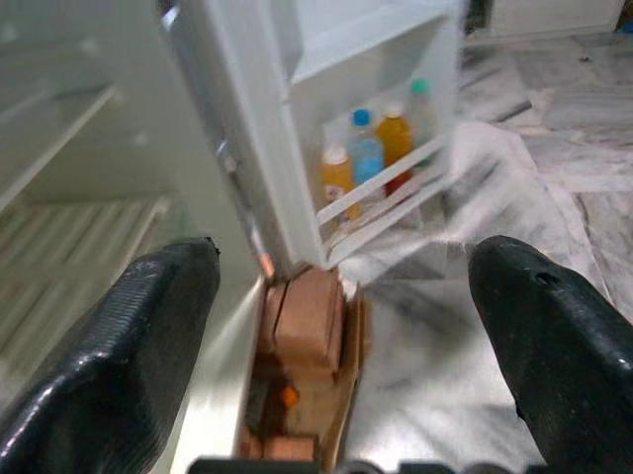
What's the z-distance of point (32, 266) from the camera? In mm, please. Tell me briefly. Looks like 490 mm.
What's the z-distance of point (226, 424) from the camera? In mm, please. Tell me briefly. Looks like 531 mm.
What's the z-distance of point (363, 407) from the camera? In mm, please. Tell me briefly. Looks like 771 mm.
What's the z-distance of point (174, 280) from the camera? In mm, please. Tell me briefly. Looks like 72 mm.
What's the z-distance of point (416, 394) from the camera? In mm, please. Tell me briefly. Looks like 779 mm.
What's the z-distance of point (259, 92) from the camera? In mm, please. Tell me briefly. Looks like 478 mm.
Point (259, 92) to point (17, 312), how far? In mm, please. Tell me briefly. It's about 363 mm.
